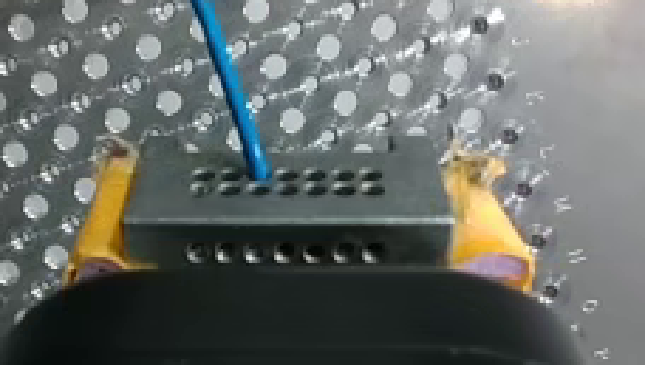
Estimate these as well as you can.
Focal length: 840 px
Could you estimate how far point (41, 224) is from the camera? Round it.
0.31 meters.
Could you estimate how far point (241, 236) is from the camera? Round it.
0.12 meters.
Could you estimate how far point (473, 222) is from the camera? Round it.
0.12 meters.
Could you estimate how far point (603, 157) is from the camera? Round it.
0.31 meters.
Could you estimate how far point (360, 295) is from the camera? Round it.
0.09 meters.
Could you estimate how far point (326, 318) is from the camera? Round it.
0.09 meters.
